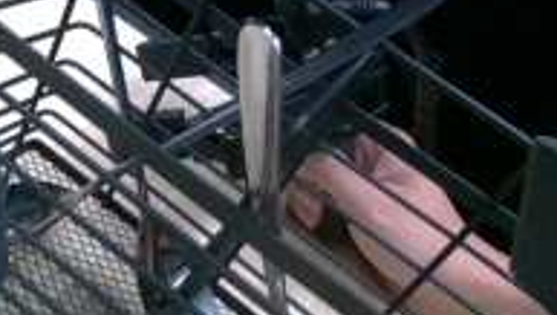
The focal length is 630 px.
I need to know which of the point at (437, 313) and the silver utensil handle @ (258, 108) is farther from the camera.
point at (437, 313)
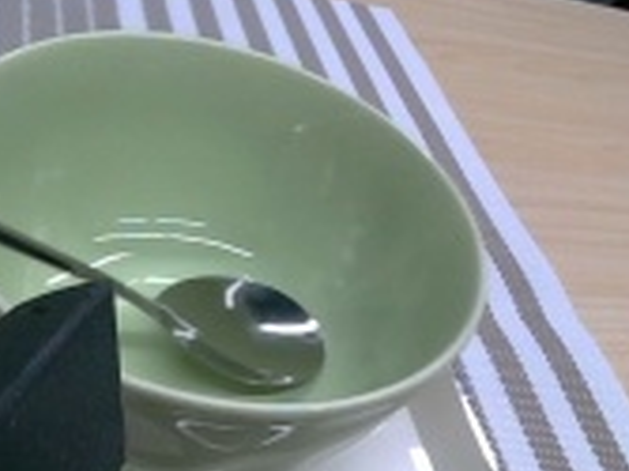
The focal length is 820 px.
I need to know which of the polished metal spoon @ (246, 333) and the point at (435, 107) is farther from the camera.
point at (435, 107)
